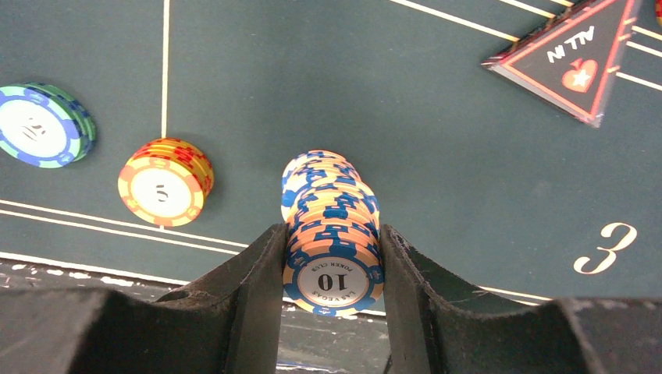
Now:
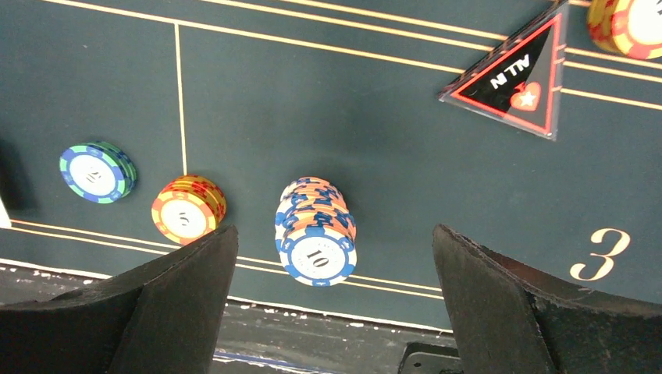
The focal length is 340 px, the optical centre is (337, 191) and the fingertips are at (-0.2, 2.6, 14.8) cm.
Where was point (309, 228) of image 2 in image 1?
[328, 210]
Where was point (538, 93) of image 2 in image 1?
[593, 73]
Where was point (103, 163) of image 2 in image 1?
[49, 114]
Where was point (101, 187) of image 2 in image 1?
[44, 146]
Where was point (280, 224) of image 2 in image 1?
[292, 205]
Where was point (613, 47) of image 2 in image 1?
out of view
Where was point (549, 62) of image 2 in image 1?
[612, 38]
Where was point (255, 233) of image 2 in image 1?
[247, 213]
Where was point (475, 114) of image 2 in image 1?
[523, 89]
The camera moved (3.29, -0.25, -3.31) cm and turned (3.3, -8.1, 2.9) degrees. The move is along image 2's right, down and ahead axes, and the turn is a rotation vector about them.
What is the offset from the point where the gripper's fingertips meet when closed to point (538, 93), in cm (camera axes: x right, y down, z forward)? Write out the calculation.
Same point in image 1: (593, 73)
Lens distortion: small
Corrected for the turn = (593, 73) rotated by (-3.3, 8.1, -2.9) degrees = (664, 66)
Shift in x = 664 − 538 = 126 px
Pixels from centre = 664 − 337 = 327 px
Depth = (focal length × move right − pixels from centre × move ahead) / shift = (340 × 3.29 − 327 × (-3.31)) / 126 = (1118.6 − (-1082.37)) / 126 = 2200.97 / 126 = 17.5 cm
Right of the camera ≈ 10.5 cm
Down from the camera ≈ -5.1 cm
From the fingertips = (right, down, depth) − fingertips = (10.5, -5.1, 17.5) − (-0.2, 2.6, 14.8) = (10.7, -7.7, 2.7) cm
Is that point where the fingertips would close? no
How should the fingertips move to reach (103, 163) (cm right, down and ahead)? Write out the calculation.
Same point in image 1: (49, 114)
Lens distortion: small
Corrected for the turn = (49, 114) rotated by (-3.3, 8.1, -2.9) degrees = (123, 153)
Shift in x = 123 − 103 = 20 px
Pixels from centre = 123 − 337 = -214 px
Depth = (focal length × move right − pixels from centre × move ahead) / shift = (340 × 3.29 − (-214) × (-3.31)) / 20 = (1118.6 − 708.34) / 20 = 410.26 / 20 = 20.5 cm
Right of the camera ≈ -14.3 cm
Down from the camera ≈ -1.7 cm
From the fingertips = (right, down, depth) − fingertips = (-14.3, -1.7, 20.5) − (-0.2, 2.6, 14.8) = (-14.1, -4.3, 5.7) cm
Is that point where the fingertips would close? no
